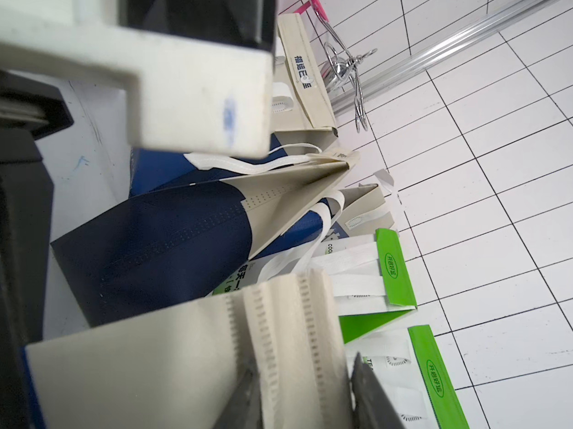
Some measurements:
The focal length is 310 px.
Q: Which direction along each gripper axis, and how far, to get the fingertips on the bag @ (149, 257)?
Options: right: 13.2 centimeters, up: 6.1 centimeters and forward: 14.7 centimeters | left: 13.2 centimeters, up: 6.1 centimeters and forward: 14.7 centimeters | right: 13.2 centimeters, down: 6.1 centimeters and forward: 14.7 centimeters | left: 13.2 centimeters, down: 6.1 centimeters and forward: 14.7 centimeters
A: left: 13.2 centimeters, down: 6.1 centimeters and forward: 14.7 centimeters
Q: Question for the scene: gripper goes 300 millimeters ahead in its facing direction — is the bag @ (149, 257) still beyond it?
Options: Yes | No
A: No
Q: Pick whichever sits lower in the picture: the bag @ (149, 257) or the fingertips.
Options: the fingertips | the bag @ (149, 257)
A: the fingertips
